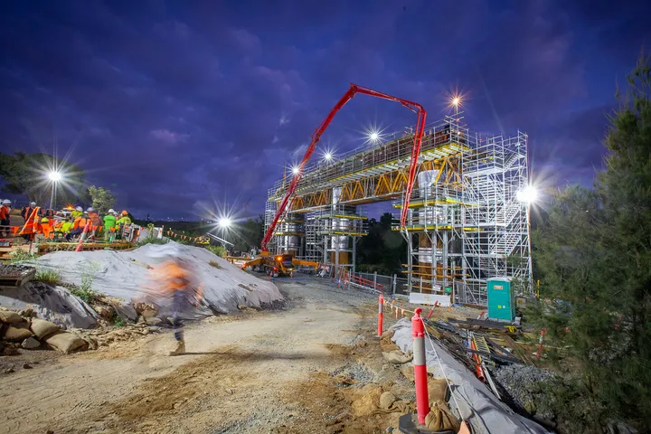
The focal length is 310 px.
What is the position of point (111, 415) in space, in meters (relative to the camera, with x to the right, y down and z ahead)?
(-2.45, 2.28, 3.60)

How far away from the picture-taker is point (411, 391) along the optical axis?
4.12m

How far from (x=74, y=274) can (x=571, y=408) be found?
11.2 m

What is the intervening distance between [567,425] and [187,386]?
18.5 feet

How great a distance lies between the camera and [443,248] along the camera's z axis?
67.4 ft

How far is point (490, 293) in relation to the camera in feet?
42.4

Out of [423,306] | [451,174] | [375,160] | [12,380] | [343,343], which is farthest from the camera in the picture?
[375,160]

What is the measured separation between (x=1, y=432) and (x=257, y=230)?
62171 mm

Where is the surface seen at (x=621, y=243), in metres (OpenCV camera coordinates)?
(3.78, 0.34, 4.00)

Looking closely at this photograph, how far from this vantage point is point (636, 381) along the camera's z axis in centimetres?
368

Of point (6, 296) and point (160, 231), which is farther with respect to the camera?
point (160, 231)

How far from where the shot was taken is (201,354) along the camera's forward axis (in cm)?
613

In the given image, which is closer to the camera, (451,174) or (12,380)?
(12,380)

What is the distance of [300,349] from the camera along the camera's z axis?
672 centimetres

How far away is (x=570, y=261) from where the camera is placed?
175 inches

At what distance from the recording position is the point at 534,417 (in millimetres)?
5105

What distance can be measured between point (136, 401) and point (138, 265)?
781 centimetres

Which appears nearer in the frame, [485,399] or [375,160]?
[485,399]

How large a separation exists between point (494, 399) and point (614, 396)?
5.04 feet

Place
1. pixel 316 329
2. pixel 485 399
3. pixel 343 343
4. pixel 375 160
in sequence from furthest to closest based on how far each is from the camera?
pixel 375 160
pixel 316 329
pixel 343 343
pixel 485 399

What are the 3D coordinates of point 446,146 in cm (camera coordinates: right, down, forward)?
(782, -460, 2031)

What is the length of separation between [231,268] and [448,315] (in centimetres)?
1084

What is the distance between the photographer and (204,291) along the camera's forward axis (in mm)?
11094
